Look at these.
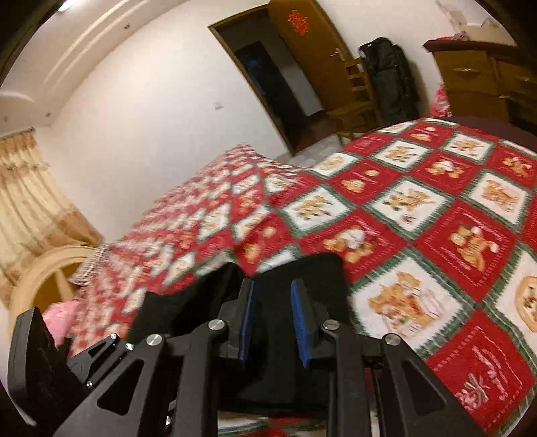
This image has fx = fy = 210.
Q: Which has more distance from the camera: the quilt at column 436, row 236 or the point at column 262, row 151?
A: the point at column 262, row 151
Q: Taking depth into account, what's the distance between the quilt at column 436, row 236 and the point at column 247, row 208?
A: 36.4 cm
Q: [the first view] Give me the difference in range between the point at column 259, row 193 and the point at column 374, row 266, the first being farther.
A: 30.5 cm
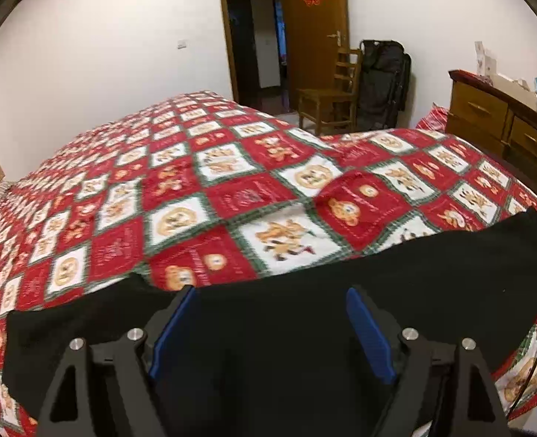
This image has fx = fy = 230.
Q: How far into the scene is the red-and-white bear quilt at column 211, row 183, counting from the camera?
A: 31.4 cm
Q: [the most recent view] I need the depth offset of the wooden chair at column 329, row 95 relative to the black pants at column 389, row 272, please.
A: 142.0 cm
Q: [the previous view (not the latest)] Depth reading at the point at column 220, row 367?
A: 6.4 cm
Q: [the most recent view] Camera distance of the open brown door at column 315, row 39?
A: 170.6 cm
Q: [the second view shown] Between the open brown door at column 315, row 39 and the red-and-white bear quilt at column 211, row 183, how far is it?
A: 229.9 cm
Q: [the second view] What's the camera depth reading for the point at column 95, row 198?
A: 34.3 cm
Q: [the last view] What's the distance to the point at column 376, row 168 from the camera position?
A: 28.2 cm
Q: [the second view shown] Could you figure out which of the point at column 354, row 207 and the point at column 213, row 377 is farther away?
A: the point at column 354, row 207
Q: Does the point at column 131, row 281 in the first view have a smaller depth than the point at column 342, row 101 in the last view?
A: yes
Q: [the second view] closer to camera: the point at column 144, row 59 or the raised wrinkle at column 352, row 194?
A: the raised wrinkle at column 352, row 194
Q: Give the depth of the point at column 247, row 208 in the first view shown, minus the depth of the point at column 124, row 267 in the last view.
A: 23.0 cm
